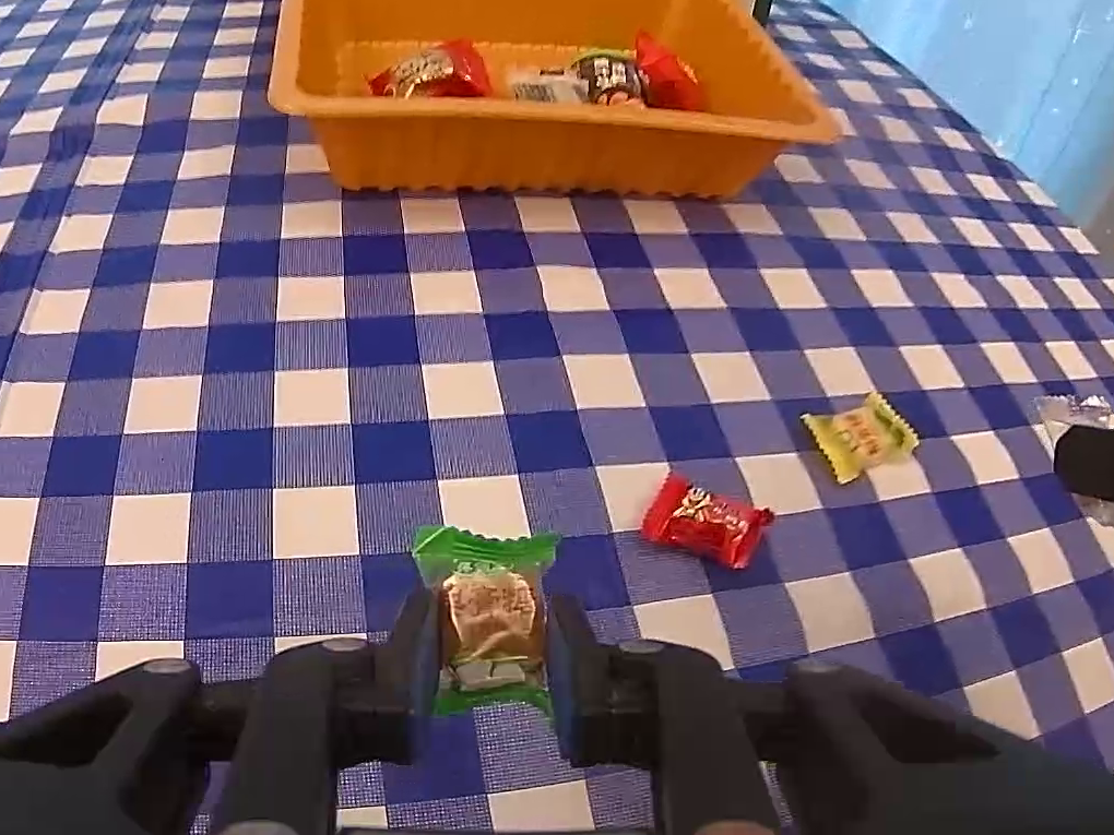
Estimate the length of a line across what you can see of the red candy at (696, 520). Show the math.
Actual span ≈ 4.0 cm
Endpoints: (649, 502), (758, 545)
Apparent span = sqrt((758 - 649)^2 + (545 - 502)^2) = 117 px
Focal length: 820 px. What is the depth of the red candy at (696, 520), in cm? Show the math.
Distance from the camera = focal length * actual span / apparent span = 820 * 4.0 / 117 = 28.0 cm
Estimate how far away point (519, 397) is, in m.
0.308
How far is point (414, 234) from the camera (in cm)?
36.7
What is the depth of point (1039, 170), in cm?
94.2
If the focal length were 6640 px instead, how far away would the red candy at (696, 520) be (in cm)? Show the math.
Distance from the camera = focal length * actual span / apparent span = 6640 * 4.0 / 117 = 227.0 cm
